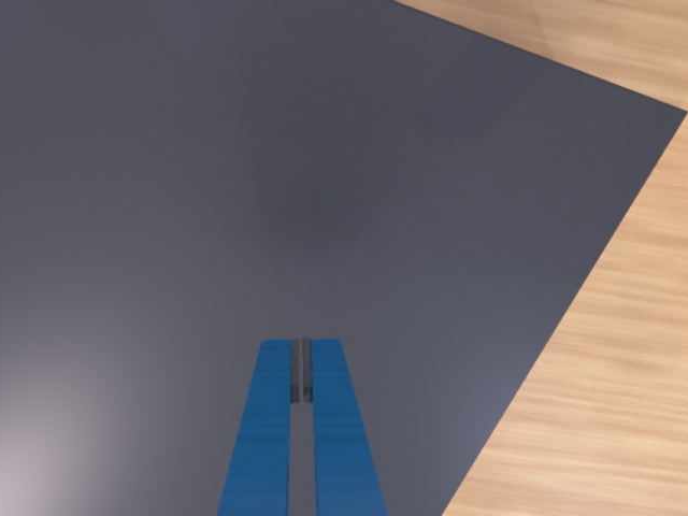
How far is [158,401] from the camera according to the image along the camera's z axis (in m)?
0.153

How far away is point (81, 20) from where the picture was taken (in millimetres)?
109

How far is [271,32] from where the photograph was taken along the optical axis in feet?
0.371

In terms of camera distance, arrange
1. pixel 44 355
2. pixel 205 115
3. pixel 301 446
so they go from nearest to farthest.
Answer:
pixel 205 115, pixel 44 355, pixel 301 446

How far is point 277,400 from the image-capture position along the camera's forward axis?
3.41 inches

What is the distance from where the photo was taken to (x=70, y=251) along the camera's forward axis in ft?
0.430

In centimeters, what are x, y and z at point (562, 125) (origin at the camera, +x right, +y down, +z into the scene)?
(5.6, -3.4, 12.6)

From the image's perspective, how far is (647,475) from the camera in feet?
0.883

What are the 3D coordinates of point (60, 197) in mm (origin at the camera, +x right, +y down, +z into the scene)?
(-78, -17, 125)

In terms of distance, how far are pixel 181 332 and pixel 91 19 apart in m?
0.087

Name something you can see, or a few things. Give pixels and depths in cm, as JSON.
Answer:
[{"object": "box", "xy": [202, 229], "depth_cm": 13.1}]

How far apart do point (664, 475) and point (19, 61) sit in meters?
0.341

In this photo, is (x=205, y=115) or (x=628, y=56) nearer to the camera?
(x=205, y=115)

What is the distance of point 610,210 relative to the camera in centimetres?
13.6

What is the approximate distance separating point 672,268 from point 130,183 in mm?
224

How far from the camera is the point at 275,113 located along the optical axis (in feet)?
0.395

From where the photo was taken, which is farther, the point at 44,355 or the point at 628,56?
the point at 628,56

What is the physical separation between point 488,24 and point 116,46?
129 millimetres
